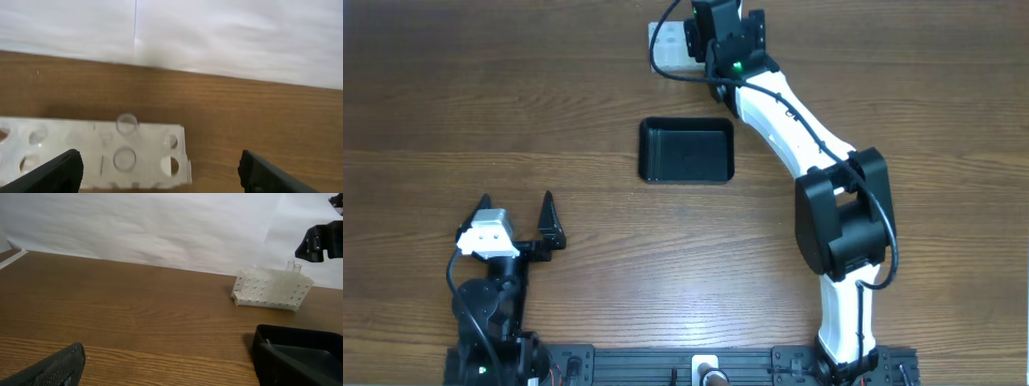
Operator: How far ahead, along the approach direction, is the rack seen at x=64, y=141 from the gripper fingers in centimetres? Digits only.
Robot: 5.2
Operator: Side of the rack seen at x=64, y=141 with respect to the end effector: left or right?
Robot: left
